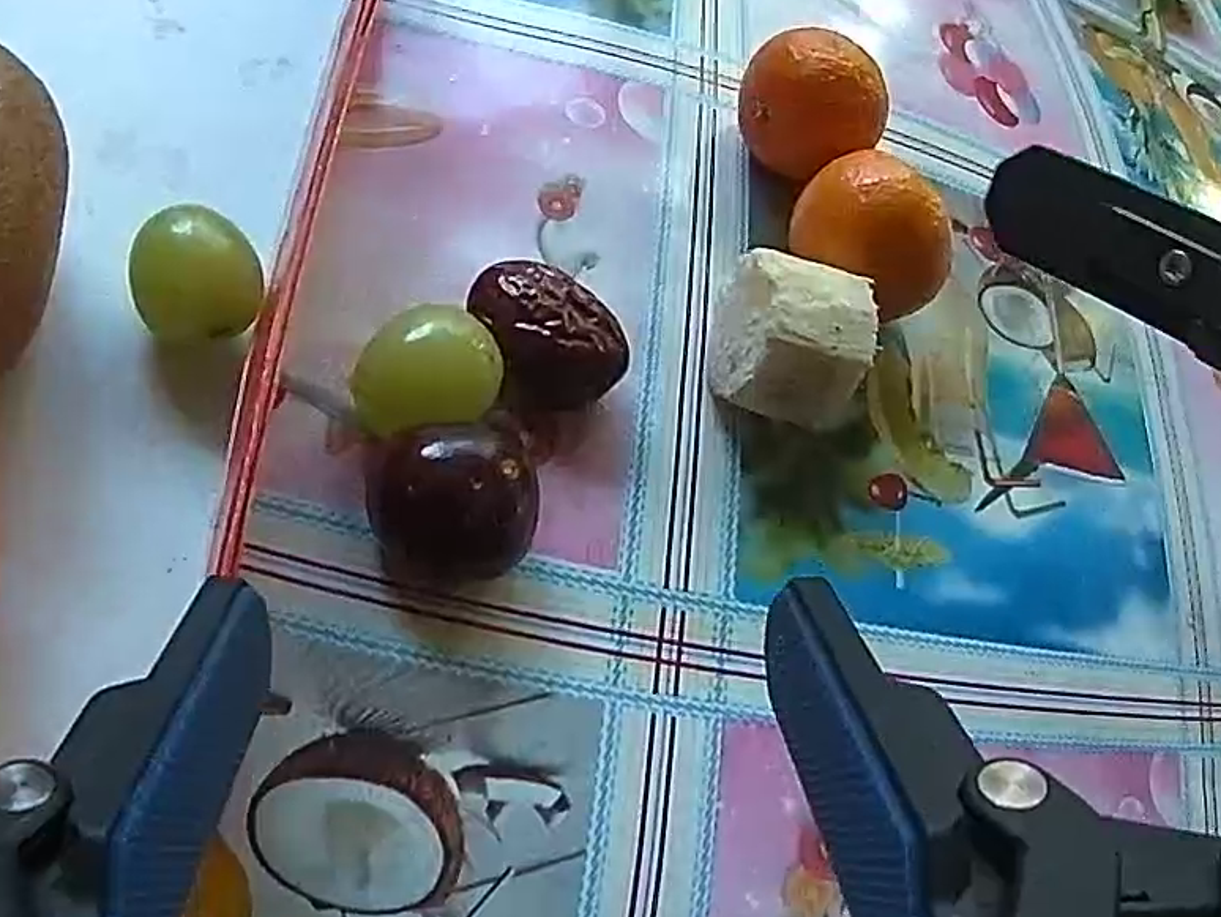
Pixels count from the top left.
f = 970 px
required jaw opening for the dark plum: 0.026 meters
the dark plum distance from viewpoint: 0.144 meters
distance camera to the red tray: 0.172 meters
